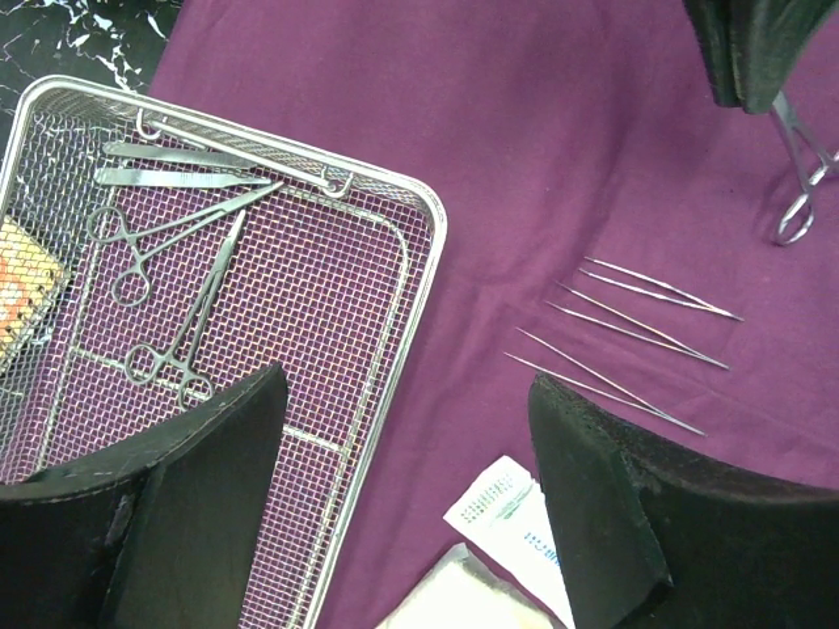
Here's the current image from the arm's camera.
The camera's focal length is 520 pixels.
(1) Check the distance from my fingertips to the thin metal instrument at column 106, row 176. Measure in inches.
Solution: 12.0
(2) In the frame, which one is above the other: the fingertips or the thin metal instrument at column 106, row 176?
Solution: the thin metal instrument at column 106, row 176
